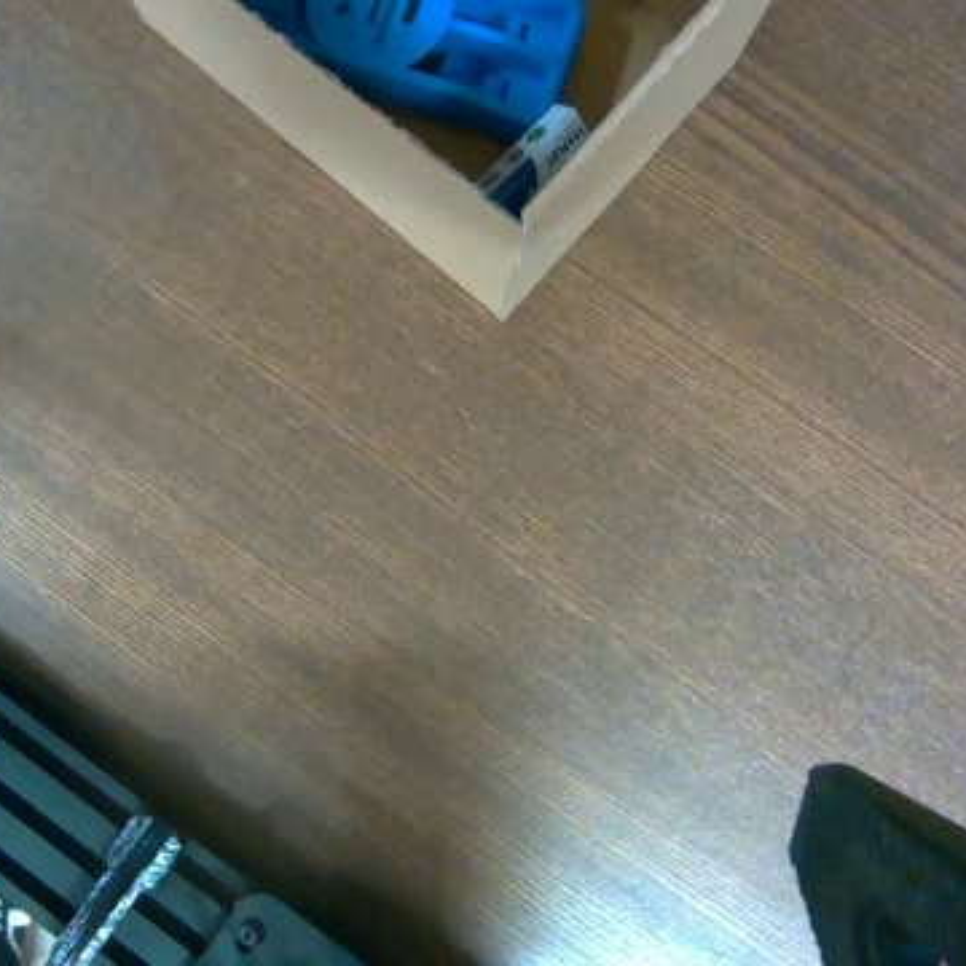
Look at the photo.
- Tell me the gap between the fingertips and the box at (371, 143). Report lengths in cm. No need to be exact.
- 22 cm
